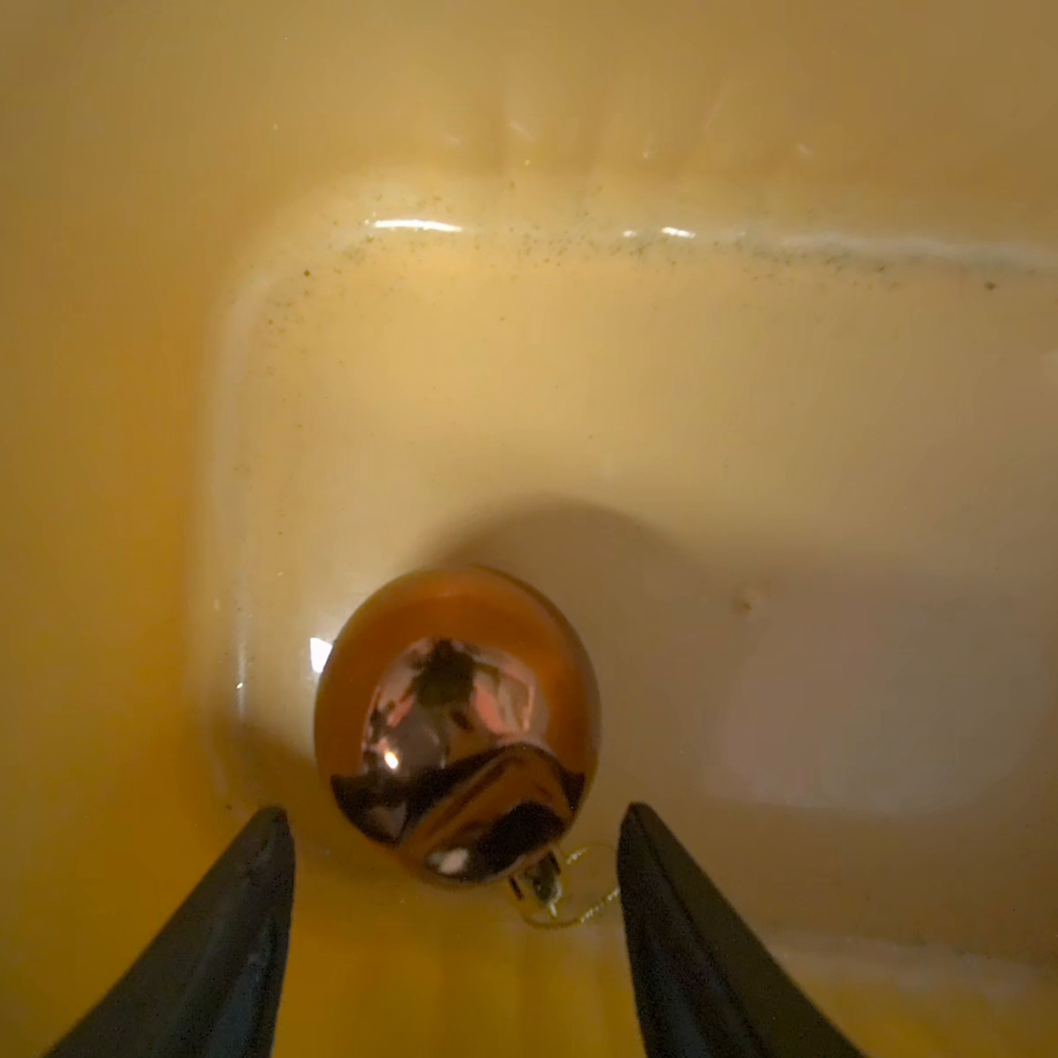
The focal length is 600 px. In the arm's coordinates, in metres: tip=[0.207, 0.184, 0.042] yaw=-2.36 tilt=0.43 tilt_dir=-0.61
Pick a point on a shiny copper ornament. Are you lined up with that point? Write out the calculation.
Shiny copper ornament: at (456, 727)
Going straight down, the gripper lands at: (464, 856)
Offset right in the picture ≈ 0.000 m
Offset up in the picture ≈ 0.023 m
Picture right, in the arm's axes = (cos(yaw), sin(yaw)) = (cos(-2.36), sin(-2.36)) = (-0.710, -0.704)
Picture up, in the arm's axes = (-sin(yaw), cos(yaw)) = (0.704, -0.710)
Move = offset right × picture right + offset up × picture up = 0.000 × (-0.710, -0.704) + 0.023 × (0.704, -0.710) = (0.016, -0.016) m
New position = tip + move = (0.207, 0.184) + (0.016, -0.016) = (0.223, 0.168) m
Distance to move = √(0.016² + (-0.016)²) = 0.023 m
Lined up (within 0.02 m)? 0.023 ≥ 0.02, so no
